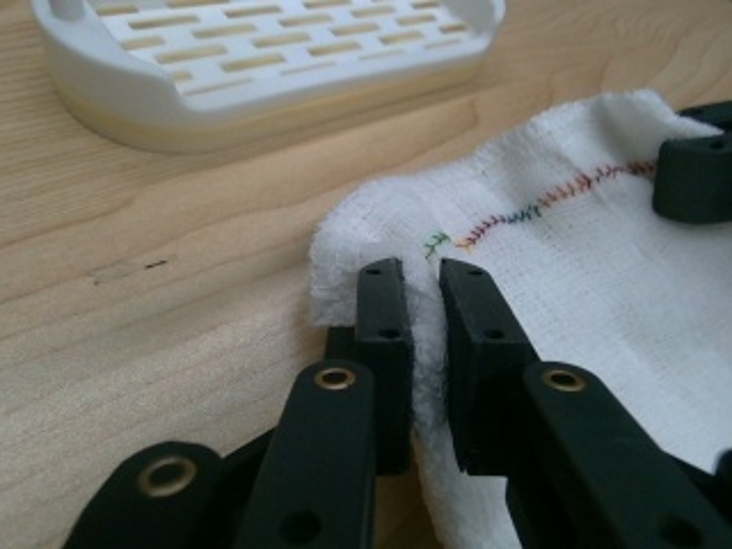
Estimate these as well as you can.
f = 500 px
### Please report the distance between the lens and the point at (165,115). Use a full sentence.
Relative to the camera, the point at (165,115) sits at a depth of 12.9 cm.

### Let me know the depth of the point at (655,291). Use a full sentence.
The depth of the point at (655,291) is 12.8 cm.

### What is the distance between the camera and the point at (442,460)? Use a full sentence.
In camera coordinates, the point at (442,460) has a depth of 8.5 cm.

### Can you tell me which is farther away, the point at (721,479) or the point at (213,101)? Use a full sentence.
As for the point at (721,479) and the point at (213,101), the farther away is the point at (213,101).

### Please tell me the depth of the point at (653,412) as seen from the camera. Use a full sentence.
The point at (653,412) sits 11.4 cm from the camera.

